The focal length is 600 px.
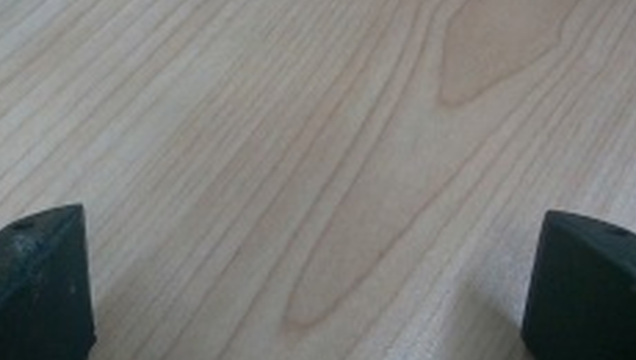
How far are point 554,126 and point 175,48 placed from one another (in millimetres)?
82

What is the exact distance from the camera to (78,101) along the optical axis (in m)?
0.122

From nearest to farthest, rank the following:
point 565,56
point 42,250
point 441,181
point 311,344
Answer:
point 42,250
point 311,344
point 441,181
point 565,56

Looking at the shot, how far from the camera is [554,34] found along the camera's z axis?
0.475 ft

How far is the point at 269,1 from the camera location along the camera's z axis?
14.2 cm

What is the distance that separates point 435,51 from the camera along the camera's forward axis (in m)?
0.139

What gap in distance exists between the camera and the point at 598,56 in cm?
14.2

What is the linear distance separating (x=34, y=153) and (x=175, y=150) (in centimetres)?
2.8

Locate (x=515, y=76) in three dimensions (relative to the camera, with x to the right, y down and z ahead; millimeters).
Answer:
(42, -22, 137)

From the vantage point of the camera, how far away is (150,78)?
4.99 inches

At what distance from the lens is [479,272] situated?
11.1cm

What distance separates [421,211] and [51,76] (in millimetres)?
82

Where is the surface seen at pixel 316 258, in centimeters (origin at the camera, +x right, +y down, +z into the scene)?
(0.0, 1.4, 10.9)

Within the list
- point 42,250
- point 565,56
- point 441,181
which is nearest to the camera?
point 42,250

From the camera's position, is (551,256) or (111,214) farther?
(111,214)

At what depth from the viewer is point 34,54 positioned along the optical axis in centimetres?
12.7

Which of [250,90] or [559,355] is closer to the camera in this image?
[559,355]

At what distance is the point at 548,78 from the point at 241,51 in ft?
0.219

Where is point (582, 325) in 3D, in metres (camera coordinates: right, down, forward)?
(0.035, 0.019, 0.082)

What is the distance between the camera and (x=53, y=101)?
121mm

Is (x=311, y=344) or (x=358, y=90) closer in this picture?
(x=311, y=344)
